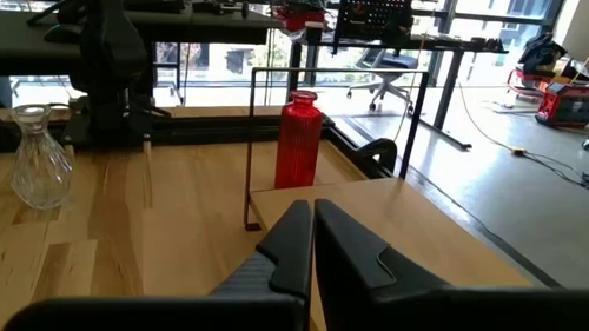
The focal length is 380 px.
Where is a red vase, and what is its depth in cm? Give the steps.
Position in the image: (295, 165)
Endpoints: (280, 138), (318, 142)
Size in pixels = sqrt((318 - 280)^2 + (142 - 138)^2) = 38 px
Physical size: about 4.9 cm
Distance from the camera = focal length * physical size / size in pixels = 380 * 4.9 / 38 = 49.0 cm
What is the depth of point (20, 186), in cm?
41.2
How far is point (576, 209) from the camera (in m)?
2.34
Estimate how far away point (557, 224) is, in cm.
214.7
